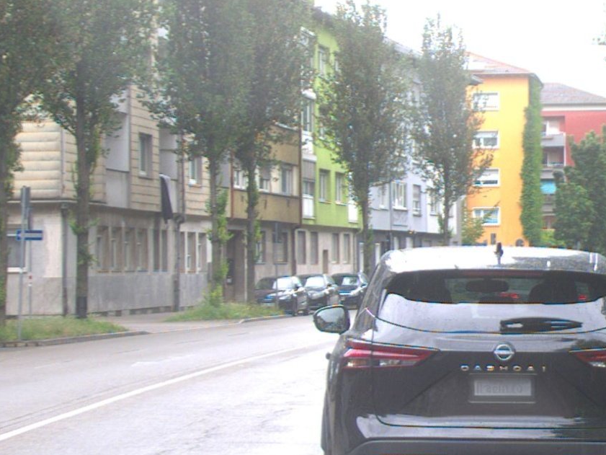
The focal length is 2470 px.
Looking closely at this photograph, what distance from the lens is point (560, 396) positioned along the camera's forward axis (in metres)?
11.6

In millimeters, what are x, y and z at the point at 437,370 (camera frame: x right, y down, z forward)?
(636, 673, 11668)

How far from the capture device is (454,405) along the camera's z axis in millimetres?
11686

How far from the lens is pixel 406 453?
459 inches

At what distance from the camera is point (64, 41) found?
50764 millimetres

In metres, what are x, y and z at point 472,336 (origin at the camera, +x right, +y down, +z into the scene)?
(0.80, 0.51, 11.62)

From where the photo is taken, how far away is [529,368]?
38.1 ft

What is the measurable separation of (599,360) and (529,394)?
14.6 inches

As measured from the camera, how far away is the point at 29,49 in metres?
50.8

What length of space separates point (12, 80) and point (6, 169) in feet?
40.1

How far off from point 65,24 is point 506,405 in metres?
41.1

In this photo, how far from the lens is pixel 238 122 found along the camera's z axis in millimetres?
74015

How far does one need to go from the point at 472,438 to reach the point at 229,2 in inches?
2494

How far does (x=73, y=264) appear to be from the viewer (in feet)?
236

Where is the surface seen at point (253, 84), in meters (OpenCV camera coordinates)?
(-1.51, -4.29, 74.85)

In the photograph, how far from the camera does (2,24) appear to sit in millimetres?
51739
